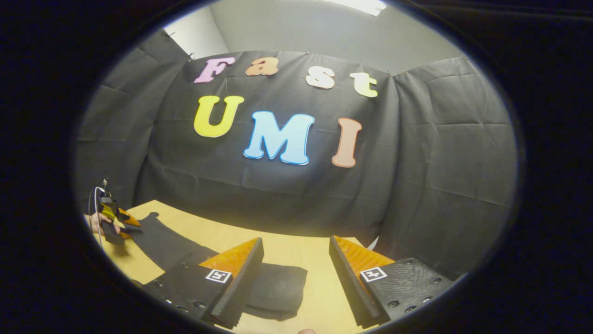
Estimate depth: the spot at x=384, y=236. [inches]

approximately 26.9 in

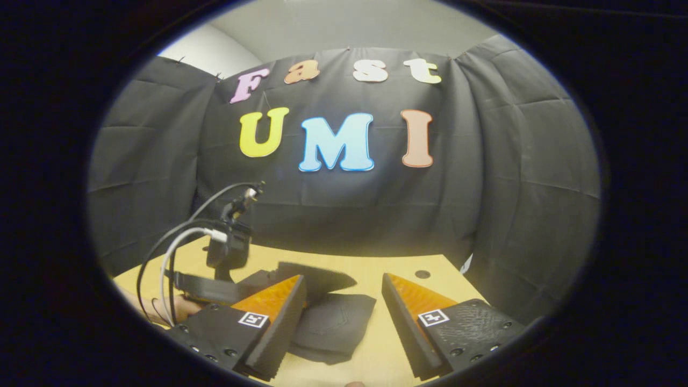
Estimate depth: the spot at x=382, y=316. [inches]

approximately 11.5 in

